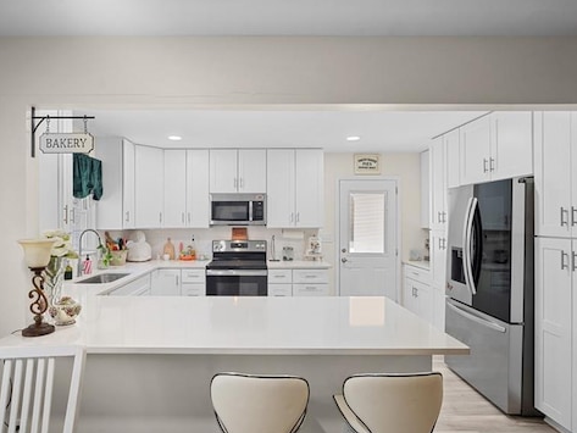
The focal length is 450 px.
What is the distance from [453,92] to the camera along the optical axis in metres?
2.30

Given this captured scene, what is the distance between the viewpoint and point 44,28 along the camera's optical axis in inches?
82.3

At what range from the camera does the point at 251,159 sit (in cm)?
560

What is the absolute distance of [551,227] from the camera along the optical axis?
3.12 meters

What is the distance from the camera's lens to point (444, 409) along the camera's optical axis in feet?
11.3

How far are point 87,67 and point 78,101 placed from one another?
0.59 ft

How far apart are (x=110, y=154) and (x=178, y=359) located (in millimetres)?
3366

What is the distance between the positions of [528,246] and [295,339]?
2.13 m

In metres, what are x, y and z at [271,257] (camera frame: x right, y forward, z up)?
(-0.24, 5.95, -0.55)

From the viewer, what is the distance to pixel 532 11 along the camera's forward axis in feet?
6.60

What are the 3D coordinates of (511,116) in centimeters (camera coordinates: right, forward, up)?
(170, 352, 76)

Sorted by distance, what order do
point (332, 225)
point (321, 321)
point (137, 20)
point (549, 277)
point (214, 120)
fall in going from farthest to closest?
1. point (332, 225)
2. point (214, 120)
3. point (549, 277)
4. point (321, 321)
5. point (137, 20)

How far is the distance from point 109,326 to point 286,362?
0.92m

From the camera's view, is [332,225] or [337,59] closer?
[337,59]

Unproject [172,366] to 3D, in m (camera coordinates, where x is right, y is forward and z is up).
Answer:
(-0.57, 2.15, -0.73)

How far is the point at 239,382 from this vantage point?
1693 millimetres

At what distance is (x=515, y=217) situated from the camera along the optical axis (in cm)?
335

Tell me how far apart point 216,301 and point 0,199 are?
1.38 m

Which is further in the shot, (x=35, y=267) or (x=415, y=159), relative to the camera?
(x=415, y=159)

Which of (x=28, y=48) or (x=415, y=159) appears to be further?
(x=415, y=159)

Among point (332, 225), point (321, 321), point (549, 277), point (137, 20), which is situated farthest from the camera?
point (332, 225)

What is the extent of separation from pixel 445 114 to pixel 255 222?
258 centimetres

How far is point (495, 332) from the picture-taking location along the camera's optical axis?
11.5ft
